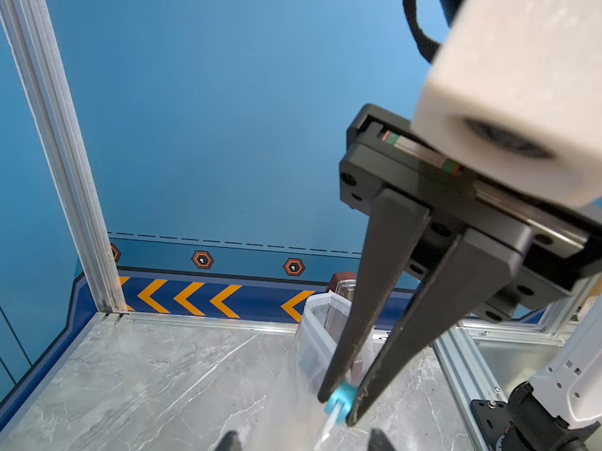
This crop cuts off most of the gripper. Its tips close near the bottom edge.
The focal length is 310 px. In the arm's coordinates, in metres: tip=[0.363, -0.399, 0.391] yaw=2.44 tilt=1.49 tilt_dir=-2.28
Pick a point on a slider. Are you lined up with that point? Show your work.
Slider: pixel (340, 399)
Going straight down, the gripper lands: below the image
Error right in the image ≈ 0.014 m
Error up in the image ≈ 0.022 m
Image right, in the arm's axes = (cos(yaw), sin(yaw)) = (cos(2.44), sin(2.44)) = (-0.764, 0.645)
Image up, in the arm's axes = (-sin(yaw), cos(yaw)) = (-0.645, -0.764)
Move = error right × image right + error up × image up = 0.014 × (-0.764, 0.645) + 0.022 × (-0.645, -0.764) = (-0.025, -0.008) m
Target = tip + move = (0.363, -0.399) + (-0.025, -0.008) = (0.338, -0.407) m
Distance to move = √((-0.025)² + (-0.008)²) = 0.026 m
Lined up (within 0.02 m)? 0.026 ≥ 0.02, so no
